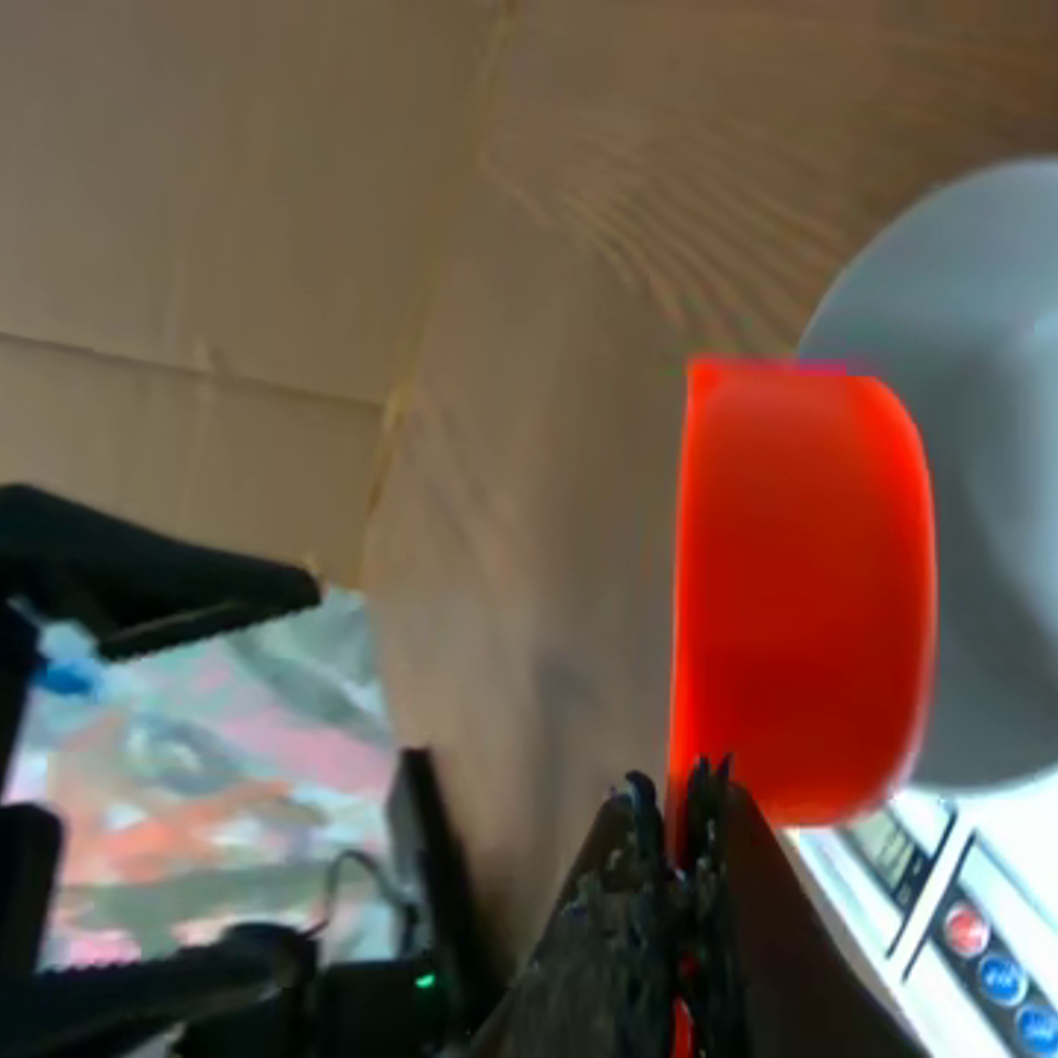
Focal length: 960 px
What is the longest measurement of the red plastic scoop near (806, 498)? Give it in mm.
Around 55 mm, longest side.
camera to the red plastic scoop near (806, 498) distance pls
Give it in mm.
It's about 109 mm away.
